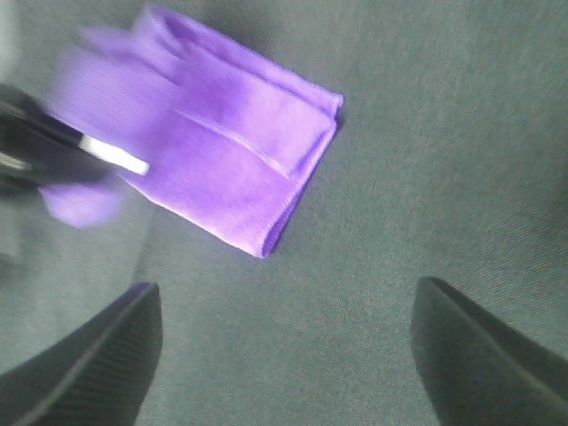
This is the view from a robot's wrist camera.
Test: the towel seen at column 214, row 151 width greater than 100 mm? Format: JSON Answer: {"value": true}
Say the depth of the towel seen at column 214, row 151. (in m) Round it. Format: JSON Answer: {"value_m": 0.38}
